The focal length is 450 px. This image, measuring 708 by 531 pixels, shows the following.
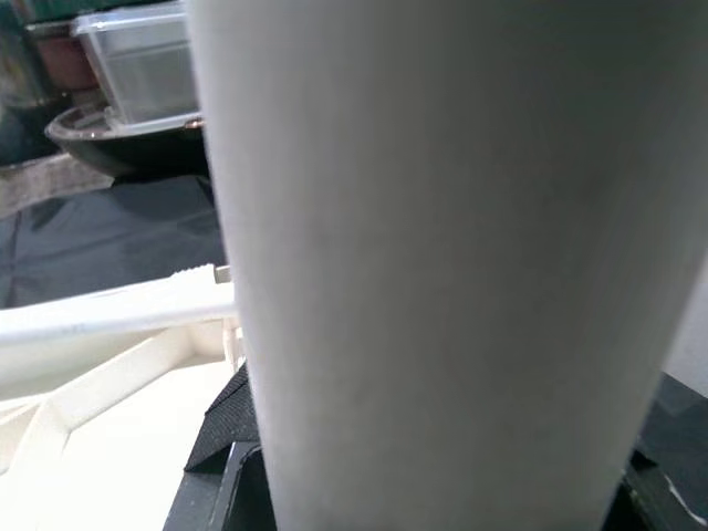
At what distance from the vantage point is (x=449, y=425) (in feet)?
0.167

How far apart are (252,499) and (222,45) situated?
2.30 inches

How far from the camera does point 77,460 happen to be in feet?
0.773

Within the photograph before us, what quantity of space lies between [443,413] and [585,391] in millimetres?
16

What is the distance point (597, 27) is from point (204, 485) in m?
0.070

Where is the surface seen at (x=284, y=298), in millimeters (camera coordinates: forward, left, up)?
(51, 8, -4)

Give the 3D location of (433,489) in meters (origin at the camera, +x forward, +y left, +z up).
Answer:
(0.055, -0.010, -0.029)

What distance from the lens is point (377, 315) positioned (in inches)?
1.84

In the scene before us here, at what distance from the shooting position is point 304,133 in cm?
4.2

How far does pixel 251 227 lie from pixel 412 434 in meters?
0.030

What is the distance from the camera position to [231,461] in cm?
6.2

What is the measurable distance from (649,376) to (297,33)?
56 mm

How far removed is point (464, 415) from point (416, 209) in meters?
0.025

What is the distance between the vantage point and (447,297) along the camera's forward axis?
0.045 m

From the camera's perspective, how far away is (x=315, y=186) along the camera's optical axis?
1.72 inches

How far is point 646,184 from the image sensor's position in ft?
0.135

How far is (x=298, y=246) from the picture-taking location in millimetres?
47

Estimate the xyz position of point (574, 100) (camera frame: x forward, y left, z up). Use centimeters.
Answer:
(3.8, -1.9, 1.4)
